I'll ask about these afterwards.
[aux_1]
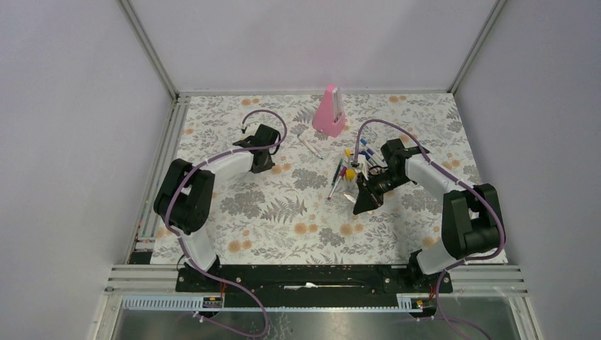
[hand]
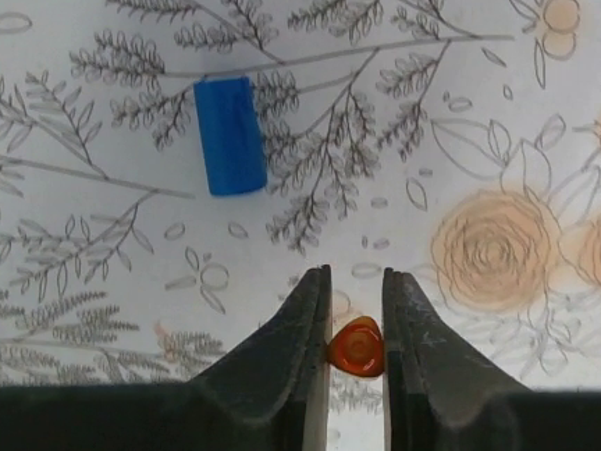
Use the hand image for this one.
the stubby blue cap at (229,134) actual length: 31 millimetres
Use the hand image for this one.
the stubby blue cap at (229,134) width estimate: 16 millimetres
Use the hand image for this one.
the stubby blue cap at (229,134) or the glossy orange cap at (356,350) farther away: the stubby blue cap
